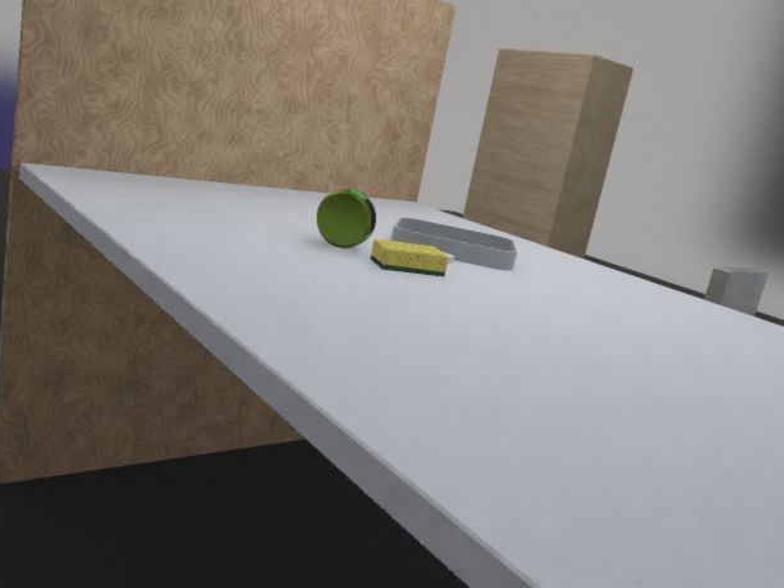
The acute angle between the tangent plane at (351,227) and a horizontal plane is 90°.
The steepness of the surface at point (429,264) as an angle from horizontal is 89°.
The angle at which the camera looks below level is 14°.
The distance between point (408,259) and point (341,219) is 13.4 centimeters.
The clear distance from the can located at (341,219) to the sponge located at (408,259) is 3.0 centimeters.
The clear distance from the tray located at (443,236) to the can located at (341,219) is 8.0 centimeters.
